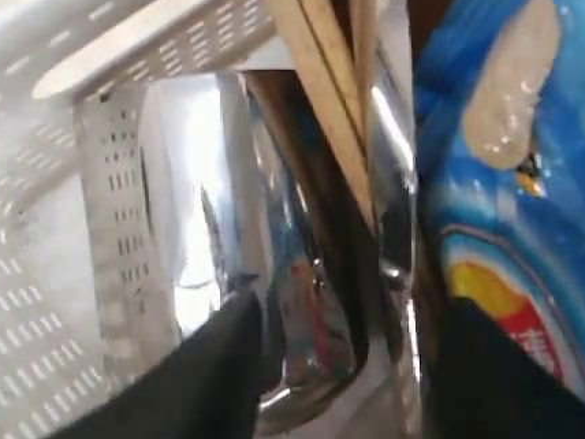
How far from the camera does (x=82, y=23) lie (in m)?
0.13

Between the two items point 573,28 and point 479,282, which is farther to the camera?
point 479,282

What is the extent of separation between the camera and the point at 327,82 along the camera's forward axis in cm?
11.8

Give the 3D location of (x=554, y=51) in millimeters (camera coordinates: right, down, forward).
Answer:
(41, -26, 102)

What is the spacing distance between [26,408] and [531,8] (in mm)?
128

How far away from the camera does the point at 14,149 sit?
0.539 ft

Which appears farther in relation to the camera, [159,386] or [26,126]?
[26,126]

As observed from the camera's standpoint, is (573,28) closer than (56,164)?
Yes

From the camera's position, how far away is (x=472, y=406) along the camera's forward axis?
9.5cm

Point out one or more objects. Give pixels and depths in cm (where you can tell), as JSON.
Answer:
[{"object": "blue chip bag", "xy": [581, 188], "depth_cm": 10.8}, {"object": "steel cup", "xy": [267, 242]}, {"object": "chopsticks", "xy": [294, 23]}]

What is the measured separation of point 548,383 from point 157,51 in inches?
4.81

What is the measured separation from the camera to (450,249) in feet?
0.42

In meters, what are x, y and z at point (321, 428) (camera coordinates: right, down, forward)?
(0.009, 0.065, 0.214)

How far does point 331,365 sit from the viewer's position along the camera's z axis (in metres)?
0.15

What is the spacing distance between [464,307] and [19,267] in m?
0.14

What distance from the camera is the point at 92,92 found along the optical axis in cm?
16.6

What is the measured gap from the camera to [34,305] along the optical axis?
192 millimetres
